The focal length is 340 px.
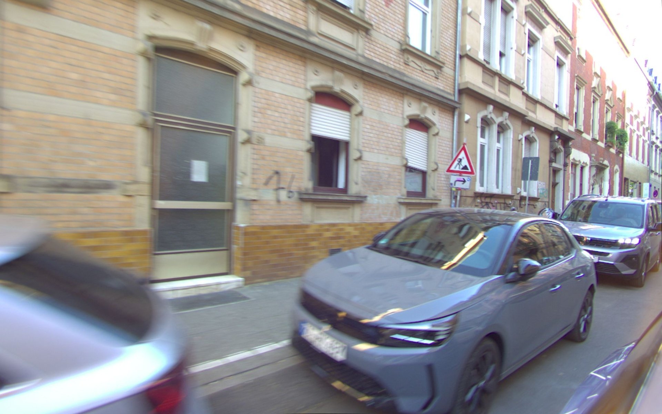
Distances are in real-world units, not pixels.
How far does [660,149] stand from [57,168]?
156 feet

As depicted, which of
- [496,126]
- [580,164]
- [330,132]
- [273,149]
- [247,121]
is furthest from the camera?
[580,164]

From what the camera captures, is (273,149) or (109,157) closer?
(109,157)

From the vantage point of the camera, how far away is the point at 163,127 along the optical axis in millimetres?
4788

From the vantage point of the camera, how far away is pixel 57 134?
12.9ft

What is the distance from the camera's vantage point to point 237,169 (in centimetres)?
547

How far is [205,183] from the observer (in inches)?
202

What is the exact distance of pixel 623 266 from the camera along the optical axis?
671cm

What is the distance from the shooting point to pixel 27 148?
376cm

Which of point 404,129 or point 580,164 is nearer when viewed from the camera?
point 404,129

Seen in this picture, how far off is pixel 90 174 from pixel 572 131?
17.7m

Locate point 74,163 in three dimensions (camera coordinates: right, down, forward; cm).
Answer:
(-296, -44, 403)

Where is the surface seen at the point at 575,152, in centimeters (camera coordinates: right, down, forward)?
(1208, -236, 1658)

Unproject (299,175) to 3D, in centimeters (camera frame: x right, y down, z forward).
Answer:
(-48, -47, 607)

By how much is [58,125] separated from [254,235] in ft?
9.18

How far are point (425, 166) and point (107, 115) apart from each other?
276 inches

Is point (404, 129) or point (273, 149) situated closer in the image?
point (273, 149)

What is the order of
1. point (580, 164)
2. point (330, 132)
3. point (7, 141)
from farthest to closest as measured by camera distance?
point (580, 164) → point (330, 132) → point (7, 141)

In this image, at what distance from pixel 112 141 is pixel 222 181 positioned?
1.55 m

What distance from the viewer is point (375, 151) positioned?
7.37 m

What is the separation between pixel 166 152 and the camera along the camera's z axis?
4812 millimetres

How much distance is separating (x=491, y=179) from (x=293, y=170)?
7560 mm

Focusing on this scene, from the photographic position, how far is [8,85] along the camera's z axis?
364 centimetres
